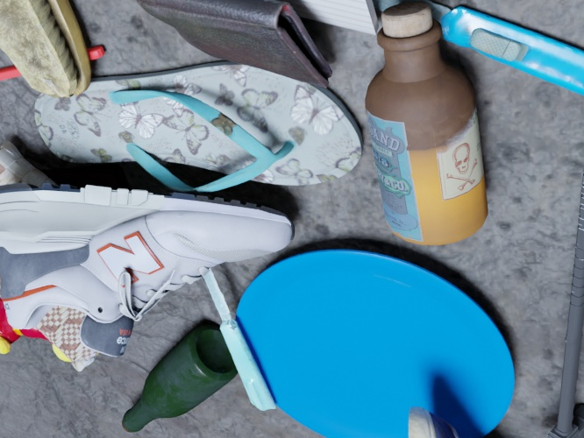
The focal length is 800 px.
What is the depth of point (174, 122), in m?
0.578
